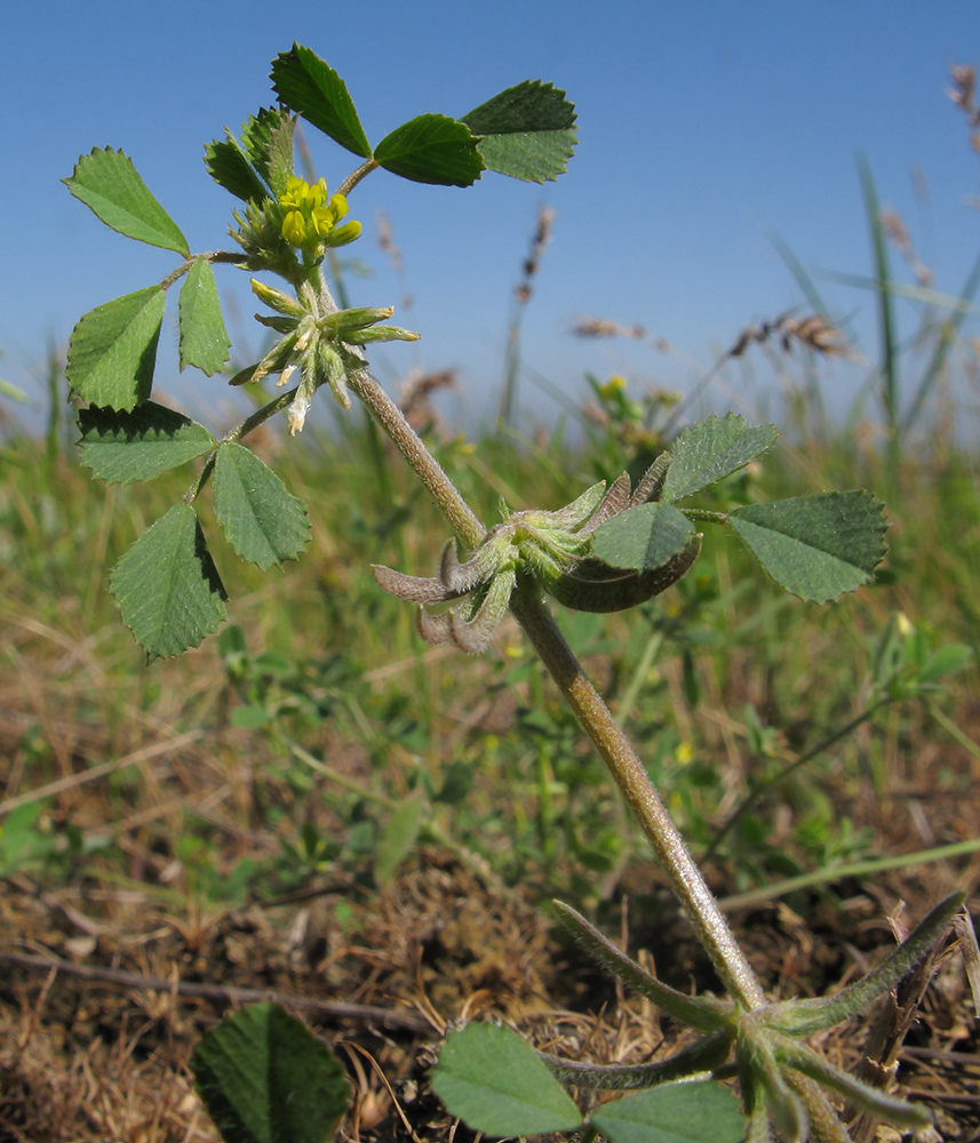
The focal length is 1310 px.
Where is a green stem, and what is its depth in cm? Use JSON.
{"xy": [582, 710], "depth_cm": 9.9}
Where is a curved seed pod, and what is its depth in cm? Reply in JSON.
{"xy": [619, 582], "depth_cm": 9.1}
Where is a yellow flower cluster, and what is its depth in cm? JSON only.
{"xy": [315, 215], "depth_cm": 9.5}
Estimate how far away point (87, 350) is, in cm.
9.7
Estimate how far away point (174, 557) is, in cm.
10.2
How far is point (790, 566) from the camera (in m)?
0.094
